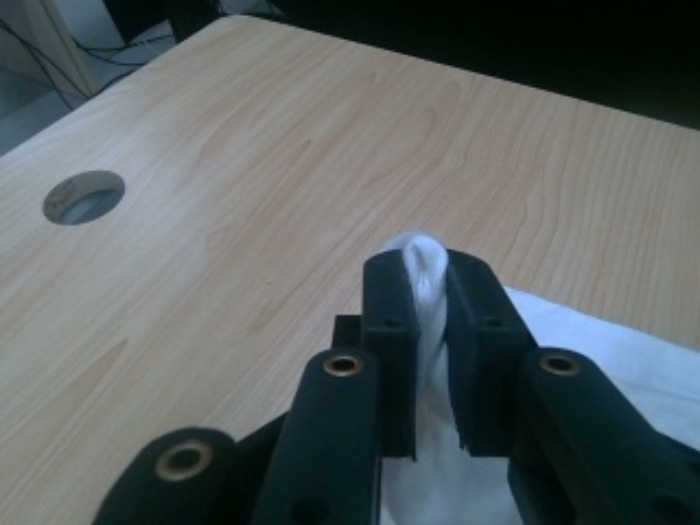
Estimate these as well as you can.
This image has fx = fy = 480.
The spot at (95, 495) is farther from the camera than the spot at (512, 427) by 0.121 m.
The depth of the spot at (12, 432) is 0.216 m.
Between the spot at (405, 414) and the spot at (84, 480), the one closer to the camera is the spot at (405, 414).
